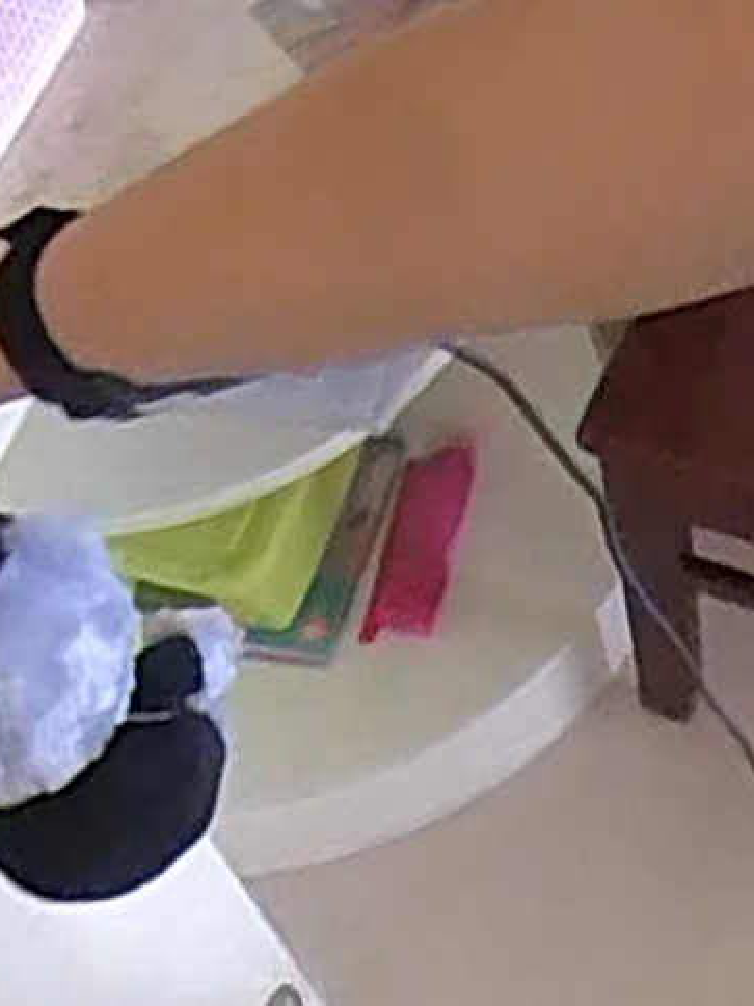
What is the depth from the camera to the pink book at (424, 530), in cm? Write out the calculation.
Edges: (451, 443), (399, 636)
Real size across the line of sight ~ 19.0 cm
Size in the image = sqrt((451 - 399)**2 + (636 - 443)**2) = 200 px
Focal length ~ 1650 px
Depth = focal length * real size / size in the image = 1650 * 19.0 / 200 = 156.8 cm
